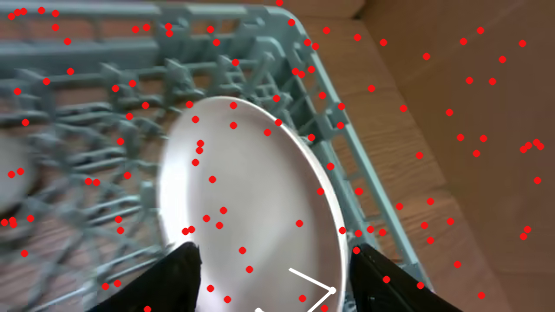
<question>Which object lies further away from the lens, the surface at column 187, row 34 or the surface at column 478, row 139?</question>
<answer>The surface at column 478, row 139.</answer>
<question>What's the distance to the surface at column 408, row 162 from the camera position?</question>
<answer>Roughly 47.0 centimeters.</answer>
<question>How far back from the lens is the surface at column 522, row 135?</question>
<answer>Roughly 39.2 centimeters.</answer>
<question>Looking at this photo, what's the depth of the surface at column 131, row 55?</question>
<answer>Roughly 29.1 centimeters.</answer>
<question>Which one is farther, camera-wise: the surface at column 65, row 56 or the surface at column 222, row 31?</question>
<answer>The surface at column 222, row 31.</answer>
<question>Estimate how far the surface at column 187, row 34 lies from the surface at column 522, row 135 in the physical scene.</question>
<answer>Roughly 46.4 centimeters.</answer>
